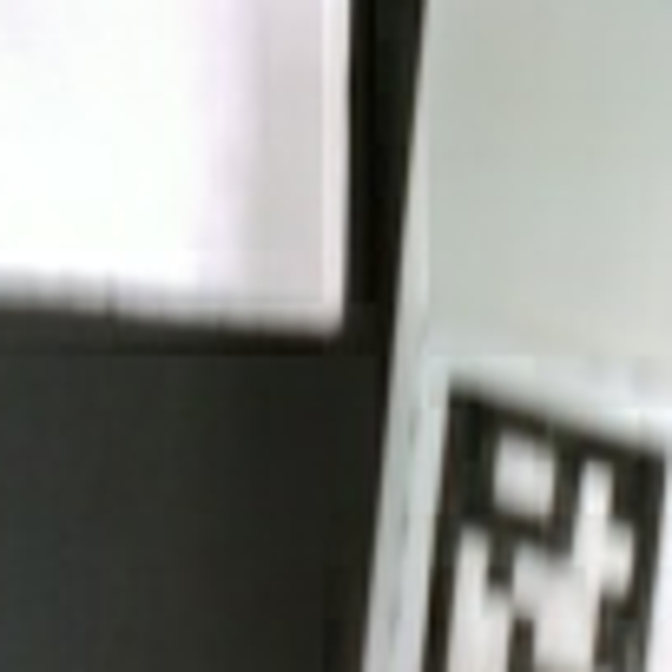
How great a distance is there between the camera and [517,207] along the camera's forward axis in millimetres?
87

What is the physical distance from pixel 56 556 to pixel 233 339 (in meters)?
0.02

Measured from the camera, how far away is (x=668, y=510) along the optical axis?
0.09 metres

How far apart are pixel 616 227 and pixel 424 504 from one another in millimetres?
21

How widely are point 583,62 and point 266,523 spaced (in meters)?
0.05

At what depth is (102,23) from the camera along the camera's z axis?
119 mm

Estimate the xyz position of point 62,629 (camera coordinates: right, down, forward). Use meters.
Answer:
(-0.031, 0.019, 0.122)

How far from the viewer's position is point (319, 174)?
0.387 ft

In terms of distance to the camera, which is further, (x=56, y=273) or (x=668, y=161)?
(x=56, y=273)

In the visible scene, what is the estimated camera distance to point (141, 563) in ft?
0.40

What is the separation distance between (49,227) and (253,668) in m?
0.04

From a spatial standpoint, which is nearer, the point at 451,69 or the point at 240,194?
the point at 451,69

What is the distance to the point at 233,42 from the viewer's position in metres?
0.12

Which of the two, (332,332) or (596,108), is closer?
(596,108)

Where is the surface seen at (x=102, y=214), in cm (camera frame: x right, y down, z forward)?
(-2.6, -0.8, 12.0)

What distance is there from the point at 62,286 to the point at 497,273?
0.179 feet

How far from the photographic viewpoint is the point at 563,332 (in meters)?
0.09

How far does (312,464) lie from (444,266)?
0.04 meters

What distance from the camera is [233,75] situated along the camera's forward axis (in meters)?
0.12

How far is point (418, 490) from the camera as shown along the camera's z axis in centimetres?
8.9

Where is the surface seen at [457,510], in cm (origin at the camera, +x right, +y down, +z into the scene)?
(1.0, 0.8, 8.9)
